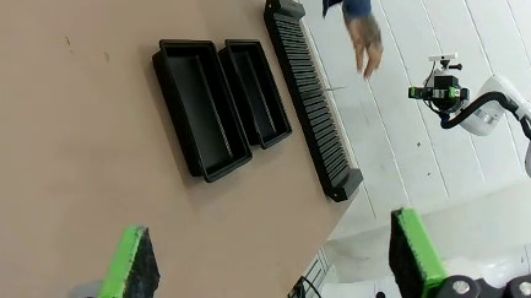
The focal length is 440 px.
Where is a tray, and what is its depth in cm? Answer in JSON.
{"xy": [189, 71], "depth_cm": 62.8}
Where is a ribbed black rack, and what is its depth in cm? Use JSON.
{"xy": [341, 179], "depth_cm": 100.2}
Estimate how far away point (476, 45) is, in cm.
193.6
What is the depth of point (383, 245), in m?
2.13
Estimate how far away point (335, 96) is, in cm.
220.2
